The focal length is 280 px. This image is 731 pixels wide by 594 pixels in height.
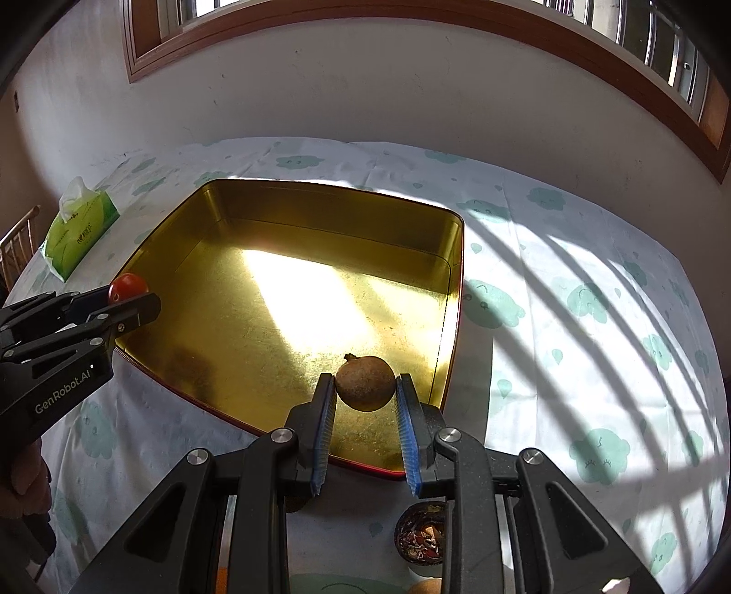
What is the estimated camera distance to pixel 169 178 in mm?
336

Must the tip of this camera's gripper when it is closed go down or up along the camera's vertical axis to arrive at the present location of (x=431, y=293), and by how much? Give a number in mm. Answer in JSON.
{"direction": "up", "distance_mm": 49}

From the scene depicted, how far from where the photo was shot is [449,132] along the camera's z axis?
419 mm

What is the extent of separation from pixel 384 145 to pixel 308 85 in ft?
0.794

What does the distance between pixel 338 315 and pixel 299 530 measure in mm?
141

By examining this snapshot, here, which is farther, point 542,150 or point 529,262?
point 542,150

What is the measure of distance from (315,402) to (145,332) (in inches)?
7.16

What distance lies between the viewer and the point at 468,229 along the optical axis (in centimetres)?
25.5

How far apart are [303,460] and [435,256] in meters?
0.191

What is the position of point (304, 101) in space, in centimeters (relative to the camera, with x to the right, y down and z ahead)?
(-11.5, -41.0, 43.5)

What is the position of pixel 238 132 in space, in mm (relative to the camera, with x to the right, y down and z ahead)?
(-291, -412, 513)

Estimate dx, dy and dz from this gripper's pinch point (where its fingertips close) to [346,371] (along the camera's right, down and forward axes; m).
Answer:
(-0.008, -0.011, -0.016)

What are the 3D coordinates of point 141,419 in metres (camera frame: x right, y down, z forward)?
(-0.155, 0.077, 0.140)

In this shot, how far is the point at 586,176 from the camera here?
1.216 ft

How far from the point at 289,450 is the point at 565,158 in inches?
23.42

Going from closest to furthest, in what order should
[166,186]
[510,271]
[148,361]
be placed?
[148,361] < [510,271] < [166,186]

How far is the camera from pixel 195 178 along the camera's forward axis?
32.6cm

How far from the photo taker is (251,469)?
6.2cm

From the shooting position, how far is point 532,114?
13.15 inches

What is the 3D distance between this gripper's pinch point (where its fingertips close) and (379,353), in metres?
0.050

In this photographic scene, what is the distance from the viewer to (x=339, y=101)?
42.3 centimetres

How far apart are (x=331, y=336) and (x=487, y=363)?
106 millimetres

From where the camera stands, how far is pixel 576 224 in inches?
11.03

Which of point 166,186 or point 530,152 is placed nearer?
point 166,186

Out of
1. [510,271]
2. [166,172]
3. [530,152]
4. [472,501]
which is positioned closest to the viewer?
[472,501]

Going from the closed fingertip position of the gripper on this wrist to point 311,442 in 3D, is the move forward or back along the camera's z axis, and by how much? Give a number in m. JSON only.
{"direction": "back", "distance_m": 0.053}
